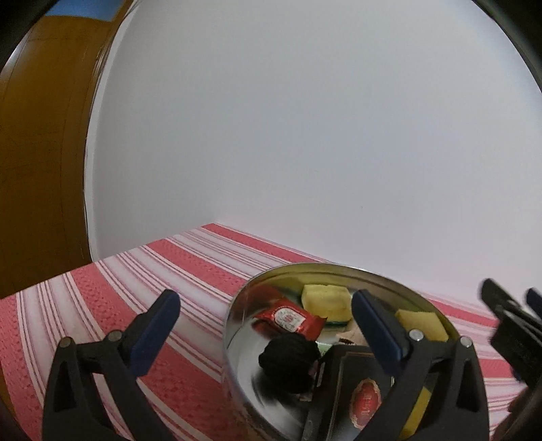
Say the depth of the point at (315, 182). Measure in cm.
~47.2 centimetres
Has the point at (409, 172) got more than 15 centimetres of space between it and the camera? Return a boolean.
true
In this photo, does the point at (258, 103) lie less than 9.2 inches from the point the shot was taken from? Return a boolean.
false
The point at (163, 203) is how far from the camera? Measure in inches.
~27.6 inches
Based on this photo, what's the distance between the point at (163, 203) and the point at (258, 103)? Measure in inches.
~18.9 inches
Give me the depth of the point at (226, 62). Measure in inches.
~18.8 inches
